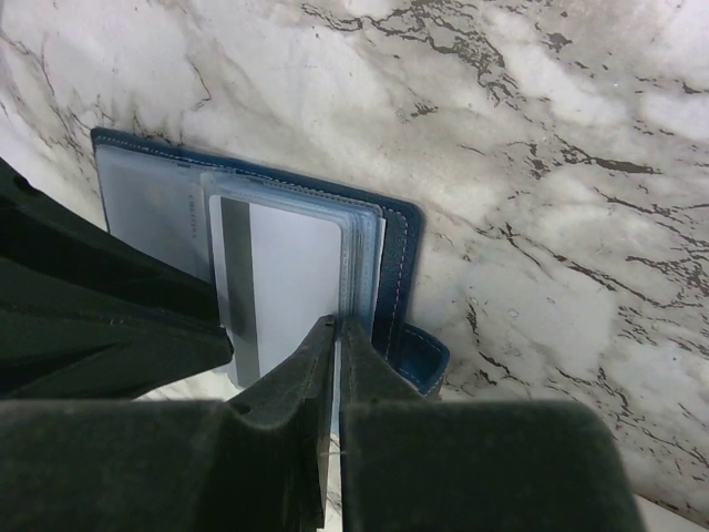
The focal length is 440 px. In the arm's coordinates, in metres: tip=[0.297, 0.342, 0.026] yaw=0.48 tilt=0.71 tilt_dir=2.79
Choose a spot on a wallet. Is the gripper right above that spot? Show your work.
Wallet: at (291, 246)
Going straight down, the gripper lands at: (358, 312)
Error right in the picture ~ -0.018 m
Error up in the picture ~ 0.025 m
Picture right, in the arm's axes = (cos(yaw), sin(yaw)) = (cos(0.48), sin(0.48)) = (0.887, 0.462)
Picture up, in the arm's axes = (-sin(yaw), cos(yaw)) = (-0.462, 0.887)
Move = error right * picture right + error up * picture up = -0.018 * (0.887, 0.462) + 0.025 * (-0.462, 0.887) = (-0.028, 0.014) m
Goal = tip + move = (0.297, 0.342) + (-0.028, 0.014) = (0.269, 0.356) m
Distance to move = sqrt((-0.028)**2 + 0.014**2) = 0.031 m
Lined up (within 0.02 m)? 0.031 >= 0.02, so no
